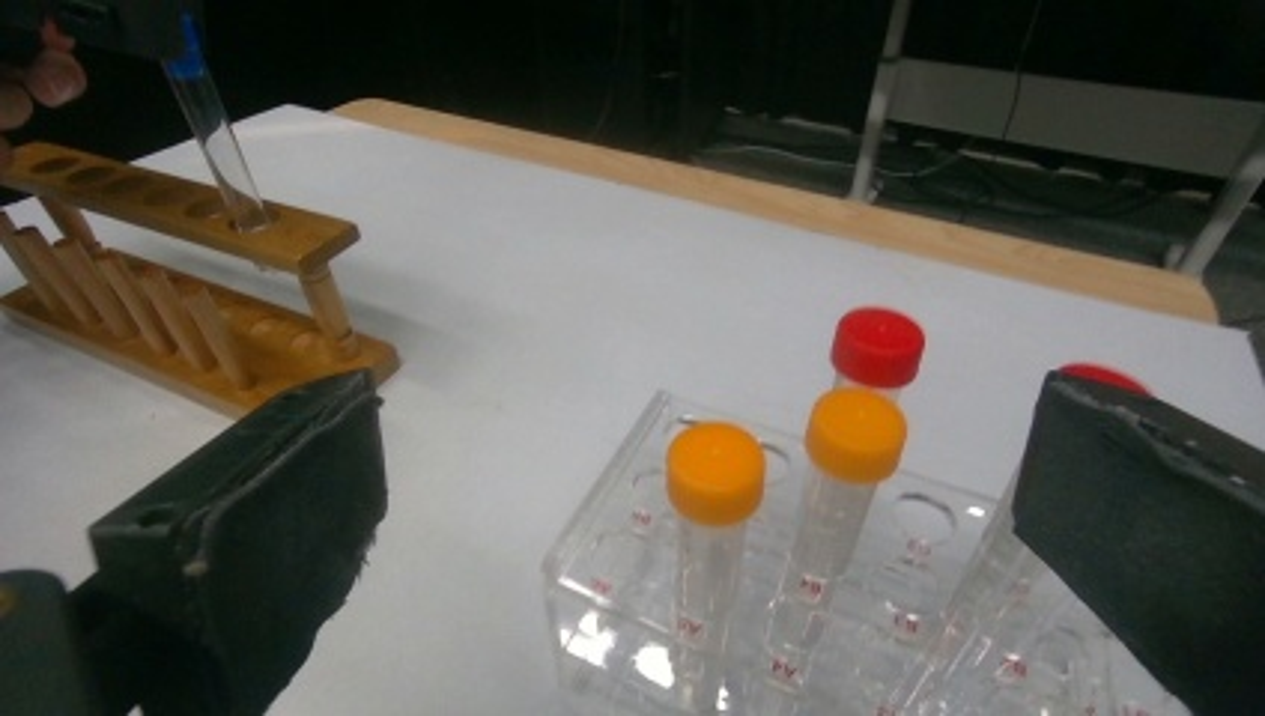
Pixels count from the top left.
**Question:** Where would the wooden tube rack located at (216, 344) land, bottom or top, once the image is given a quarter-turn clockwise?
**Answer:** top

**Question:** Hit the wooden tube rack located at (216, 344) from its left side, as seen in the image: would it move toward the picture's middle?
**Answer:** yes

